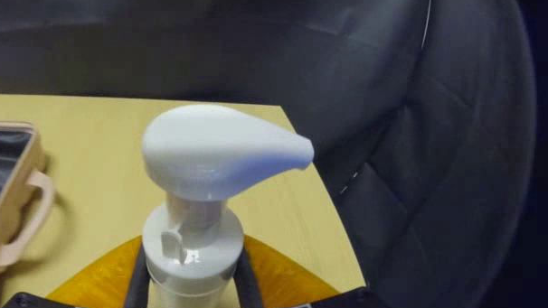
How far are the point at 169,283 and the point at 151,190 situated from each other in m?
0.30

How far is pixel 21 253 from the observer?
0.674 feet

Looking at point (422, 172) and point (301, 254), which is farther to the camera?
point (422, 172)

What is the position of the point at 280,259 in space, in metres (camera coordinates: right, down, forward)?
(0.006, 0.054, 0.121)

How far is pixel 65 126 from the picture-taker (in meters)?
0.43

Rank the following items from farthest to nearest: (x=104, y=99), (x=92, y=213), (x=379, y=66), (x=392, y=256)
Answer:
(x=392, y=256), (x=379, y=66), (x=104, y=99), (x=92, y=213)

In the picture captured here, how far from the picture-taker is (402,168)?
0.80 meters

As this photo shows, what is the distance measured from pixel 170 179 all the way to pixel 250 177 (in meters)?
0.02

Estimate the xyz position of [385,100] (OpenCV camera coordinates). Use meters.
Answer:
(0.321, -0.153, 0.749)

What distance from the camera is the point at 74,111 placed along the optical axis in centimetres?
47.3

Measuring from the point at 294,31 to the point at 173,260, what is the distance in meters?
0.56

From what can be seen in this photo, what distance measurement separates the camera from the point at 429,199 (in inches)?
28.16

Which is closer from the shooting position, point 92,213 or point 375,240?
point 92,213

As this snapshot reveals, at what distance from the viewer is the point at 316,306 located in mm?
80

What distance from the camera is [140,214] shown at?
342 millimetres

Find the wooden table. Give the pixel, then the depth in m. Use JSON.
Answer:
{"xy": [118, 147], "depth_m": 0.428}

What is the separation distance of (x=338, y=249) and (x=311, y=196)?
0.11 metres

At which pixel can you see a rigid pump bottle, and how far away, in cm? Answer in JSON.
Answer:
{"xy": [200, 202], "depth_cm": 8.5}

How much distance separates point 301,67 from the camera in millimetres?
611
